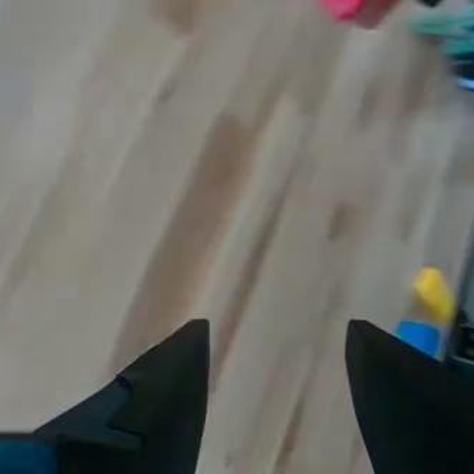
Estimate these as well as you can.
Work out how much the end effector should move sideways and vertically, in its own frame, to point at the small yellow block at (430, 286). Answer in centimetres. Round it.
19 centimetres to the right and 14 centimetres down.

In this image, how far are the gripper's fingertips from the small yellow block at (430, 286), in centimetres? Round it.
Roughly 44 centimetres.

